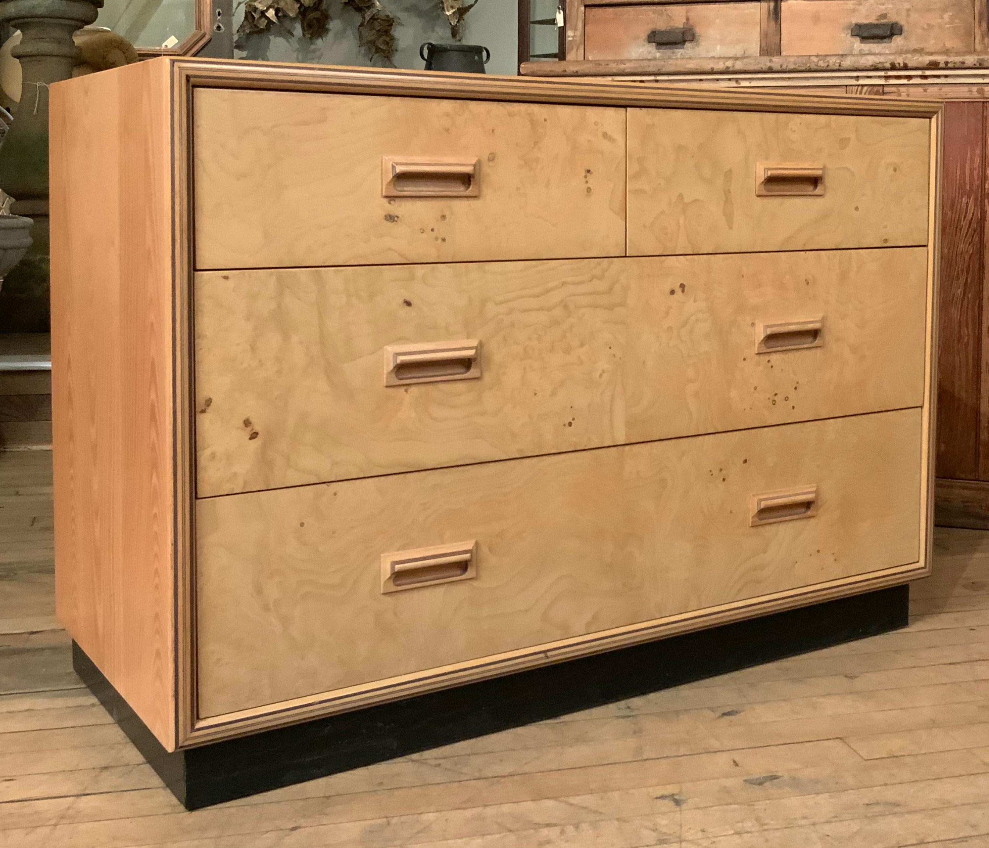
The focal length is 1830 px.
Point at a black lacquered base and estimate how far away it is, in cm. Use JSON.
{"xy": [488, 698], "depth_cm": 256.5}
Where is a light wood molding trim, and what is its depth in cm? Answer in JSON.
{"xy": [517, 88], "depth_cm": 241.7}
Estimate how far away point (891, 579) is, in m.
2.928
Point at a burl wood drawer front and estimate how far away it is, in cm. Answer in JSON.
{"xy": [541, 356], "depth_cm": 250.3}
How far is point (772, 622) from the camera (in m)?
2.847
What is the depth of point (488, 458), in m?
2.475
